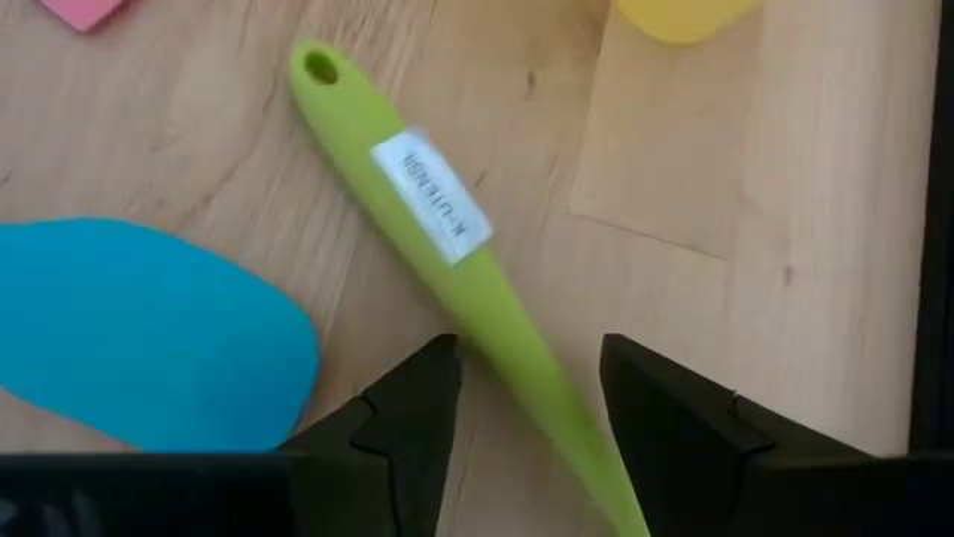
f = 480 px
### To open up space between the gripper and the green utensil @ (x=447, y=252), which way should the gripper move sideways?
Right.

### Identify the direction, left or right, in which the blue spatula @ (x=142, y=336) must move to be horizontally centred in the picture.
Right.

### To place the green utensil @ (x=447, y=252) at the blue spatula @ (x=142, y=336), would a person move it down or up in the picture?
Down.

